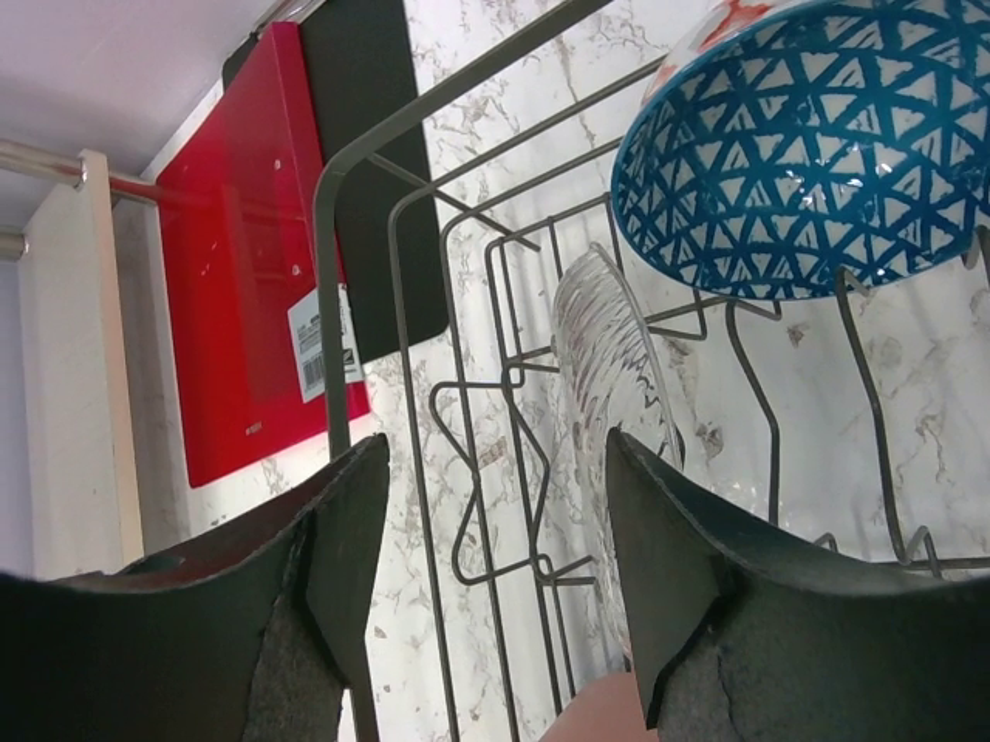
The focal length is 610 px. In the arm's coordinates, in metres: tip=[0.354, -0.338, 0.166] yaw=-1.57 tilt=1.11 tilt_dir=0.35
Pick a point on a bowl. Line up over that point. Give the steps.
Bowl: at (806, 142)
Where the gripper would land: (694, 446)
Gap right in the image ≈ 0.061 m
Gap up in the image ≈ 0.105 m
Image right, in the arm's axes = (cos(yaw), sin(yaw)) = (cos(-1.57), sin(-1.57)) = (0.001, -1.000)
Image up, in the arm's axes = (-sin(yaw), cos(yaw)) = (1.000, 0.001)
Move = gap right · image right + gap up · image up = 0.061 · (0.001, -1.000) + 0.105 · (1.000, 0.001) = (0.105, -0.061) m
Target = tip + move = (0.354, -0.338) + (0.105, -0.061) = (0.459, -0.399) m
Distance to move = √(0.105² + (-0.061)²) = 0.121 m
Lined up before moving (within 0.02 m)? 0.121 ≥ 0.02, so no
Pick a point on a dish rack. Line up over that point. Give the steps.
Dish rack: at (916, 552)
Where the gripper would land: (694, 446)
Gap right in the image ≈ 0.081 m
Gap up in the image ≈ -0.039 m
Image right, in the arm's axes = (cos(yaw), sin(yaw)) = (cos(-1.57), sin(-1.57)) = (0.001, -1.000)
Image up, in the arm's axes = (-sin(yaw), cos(yaw)) = (1.000, 0.001)
Move = gap right · image right + gap up · image up = 0.081 · (0.001, -1.000) + (-0.039) · (1.000, 0.001) = (-0.039, -0.081) m
Target = tip + move = (0.354, -0.338) + (-0.039, -0.081) = (0.315, -0.419) m
Distance to move = √((-0.039)² + (-0.081)²) = 0.090 m
Lined up before moving (within 0.02 m)? 0.090 ≥ 0.02, so no
